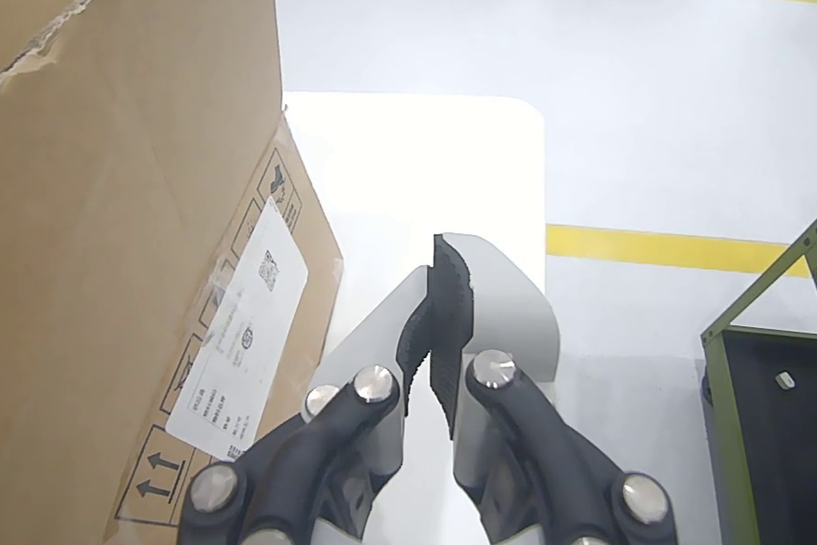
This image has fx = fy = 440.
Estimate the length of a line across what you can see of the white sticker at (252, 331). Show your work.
Real size ≈ 12.5 cm
Edges: (202, 449), (293, 239)
Size in pixels = √((293 - 202)² + (449 - 239)²) = 229 px
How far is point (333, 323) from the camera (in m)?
0.355
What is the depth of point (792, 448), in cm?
72.8
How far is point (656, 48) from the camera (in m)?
1.588
